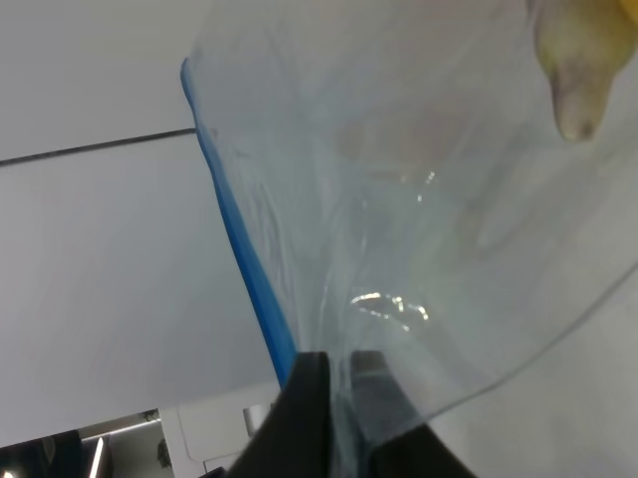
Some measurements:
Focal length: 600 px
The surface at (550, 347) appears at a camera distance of 0.271 m.
